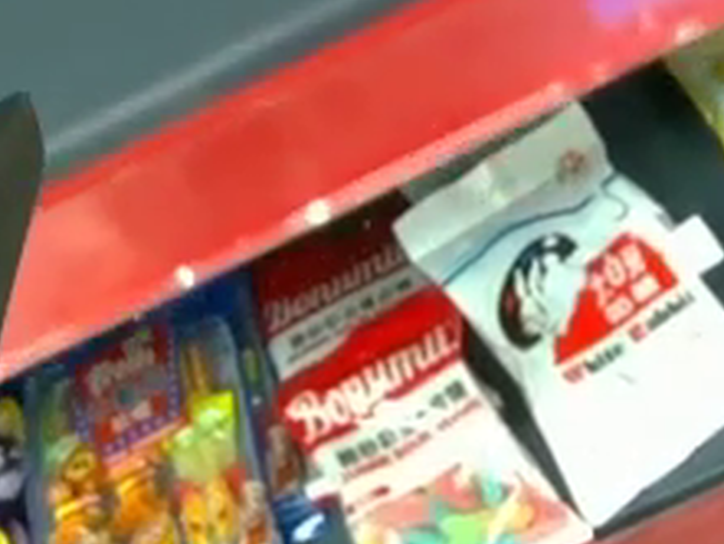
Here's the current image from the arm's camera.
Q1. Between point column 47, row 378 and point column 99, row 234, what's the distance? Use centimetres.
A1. Approximately 49.4cm.

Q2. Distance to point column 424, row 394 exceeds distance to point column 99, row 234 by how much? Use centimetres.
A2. My estimate is 35.3cm.

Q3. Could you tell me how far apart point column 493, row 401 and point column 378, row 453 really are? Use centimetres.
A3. 7.5cm or so.

